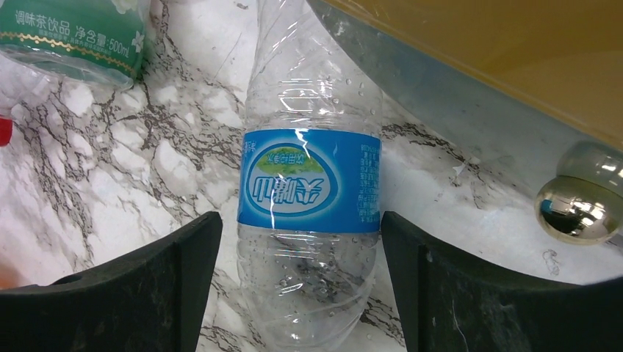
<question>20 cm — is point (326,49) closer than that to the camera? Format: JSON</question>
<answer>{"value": true}</answer>
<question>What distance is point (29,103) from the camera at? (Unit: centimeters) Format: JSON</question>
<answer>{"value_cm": 22.4}</answer>
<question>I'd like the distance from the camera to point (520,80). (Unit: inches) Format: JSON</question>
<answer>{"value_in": 2.6}</answer>
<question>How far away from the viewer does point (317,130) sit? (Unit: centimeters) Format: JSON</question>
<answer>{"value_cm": 11.9}</answer>
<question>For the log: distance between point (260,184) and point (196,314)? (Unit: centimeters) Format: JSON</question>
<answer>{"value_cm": 5.3}</answer>
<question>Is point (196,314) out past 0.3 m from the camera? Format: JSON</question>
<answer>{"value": false}</answer>
